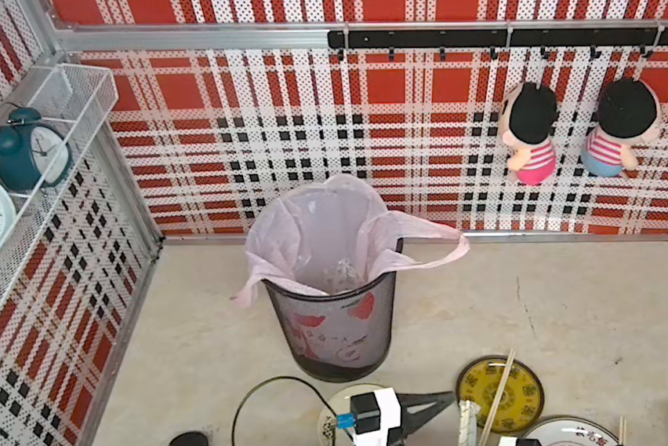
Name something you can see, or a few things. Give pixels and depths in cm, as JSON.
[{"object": "white plate orange sunburst", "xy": [574, 440], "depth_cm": 93.4}, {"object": "black mesh trash bin", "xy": [332, 336], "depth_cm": 88.8}, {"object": "pink plastic bin liner", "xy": [336, 233], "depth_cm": 96.0}, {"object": "yellow patterned plate", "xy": [521, 404], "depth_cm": 98.3}]
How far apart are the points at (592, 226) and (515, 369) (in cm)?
44.8
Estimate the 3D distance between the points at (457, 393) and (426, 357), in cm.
10.2
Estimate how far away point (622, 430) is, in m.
0.916
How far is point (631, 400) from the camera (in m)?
0.989
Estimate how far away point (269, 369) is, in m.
1.043
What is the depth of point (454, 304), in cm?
112.8
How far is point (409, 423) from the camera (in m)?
0.689
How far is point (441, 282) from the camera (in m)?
1.146
